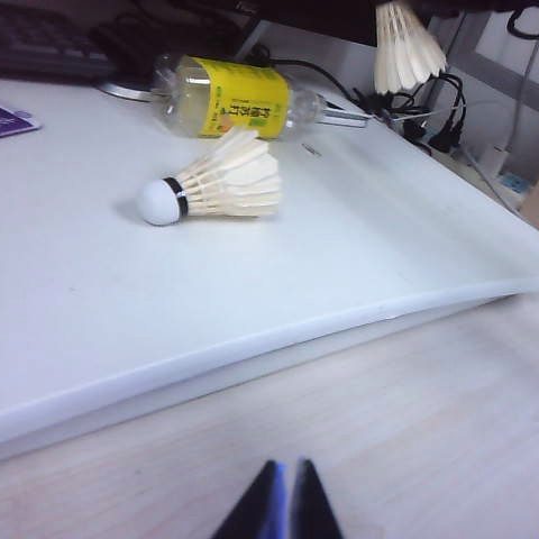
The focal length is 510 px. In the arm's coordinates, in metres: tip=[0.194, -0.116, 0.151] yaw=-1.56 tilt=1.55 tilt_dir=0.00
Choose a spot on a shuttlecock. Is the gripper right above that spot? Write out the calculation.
Shuttlecock: at (234, 180)
Going straight down, the gripper lands: below the image
Error right in the image ≈ -0.048 m
Error up in the image ≈ 0.247 m
Image right, in the arm's axes = (cos(yaw), sin(yaw)) = (cos(-1.56), sin(-1.56)) = (0.011, -1.000)
Image up, in the arm's axes = (-sin(yaw), cos(yaw)) = (1.000, 0.011)
Move = error right * image right + error up * image up = -0.048 * (0.011, -1.000) + 0.247 * (1.000, 0.011) = (0.246, 0.051) m
New position = tip + move = (0.194, -0.116) + (0.246, 0.051) = (0.440, -0.065) m
Distance to move = sqrt(0.246^2 + 0.051^2) = 0.251 m
Lined up (within 0.02 m)? 0.251 >= 0.02, so no
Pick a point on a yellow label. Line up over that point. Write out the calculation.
Yellow label: at (248, 96)
Going straight down, the gripper lands: below the image
Error right in the image ≈ -0.069 m
Error up in the image ≈ 0.398 m
Image right, in the arm's axes = (cos(yaw), sin(yaw)) = (cos(-1.56), sin(-1.56)) = (0.011, -1.000)
Image up, in the arm's axes = (-sin(yaw), cos(yaw)) = (1.000, 0.011)
Move = error right * image right + error up * image up = -0.069 * (0.011, -1.000) + 0.398 * (1.000, 0.011) = (0.397, 0.073) m
New position = tip + move = (0.194, -0.116) + (0.397, 0.073) = (0.591, -0.043) m
Distance to move = sqrt(0.397^2 + 0.073^2) = 0.404 m
Already lined up (within 0.02 m)? 0.404 >= 0.02, so no
